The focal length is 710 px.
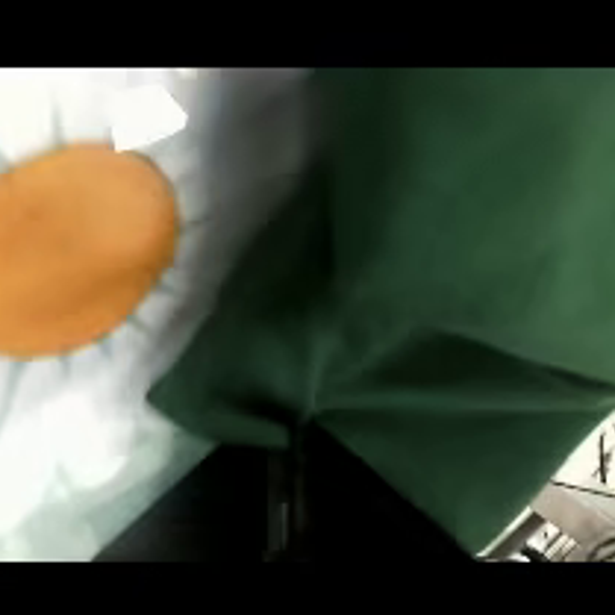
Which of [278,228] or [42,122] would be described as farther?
[278,228]

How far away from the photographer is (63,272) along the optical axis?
0.375 ft

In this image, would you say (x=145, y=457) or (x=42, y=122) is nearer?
(x=42, y=122)

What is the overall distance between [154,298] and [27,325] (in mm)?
25

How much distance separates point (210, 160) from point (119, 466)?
0.253ft

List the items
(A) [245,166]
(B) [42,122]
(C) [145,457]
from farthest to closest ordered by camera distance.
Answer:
(C) [145,457] → (A) [245,166] → (B) [42,122]

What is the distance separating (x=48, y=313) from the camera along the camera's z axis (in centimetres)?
11.8

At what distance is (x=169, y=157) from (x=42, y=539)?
3.78 inches

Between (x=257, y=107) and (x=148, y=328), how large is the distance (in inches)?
1.85

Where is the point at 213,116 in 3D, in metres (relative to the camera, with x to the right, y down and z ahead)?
(-0.015, -0.031, 0.116)

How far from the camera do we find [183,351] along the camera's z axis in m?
0.148

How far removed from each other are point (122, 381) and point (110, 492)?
0.037 metres

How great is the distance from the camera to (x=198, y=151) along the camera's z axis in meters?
0.119

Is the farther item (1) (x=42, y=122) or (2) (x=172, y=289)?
(2) (x=172, y=289)

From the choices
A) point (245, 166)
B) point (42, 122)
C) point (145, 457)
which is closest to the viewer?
point (42, 122)

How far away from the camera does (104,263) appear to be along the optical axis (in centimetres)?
11.9

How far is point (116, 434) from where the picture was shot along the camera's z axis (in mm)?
152

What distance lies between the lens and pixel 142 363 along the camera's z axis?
143 mm

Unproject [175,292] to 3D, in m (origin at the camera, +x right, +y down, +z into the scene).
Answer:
(-0.025, -0.003, 0.136)

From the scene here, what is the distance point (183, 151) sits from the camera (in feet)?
0.382

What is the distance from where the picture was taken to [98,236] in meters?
0.115

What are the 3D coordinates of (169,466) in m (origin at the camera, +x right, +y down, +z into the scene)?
(-0.034, 0.039, 0.174)
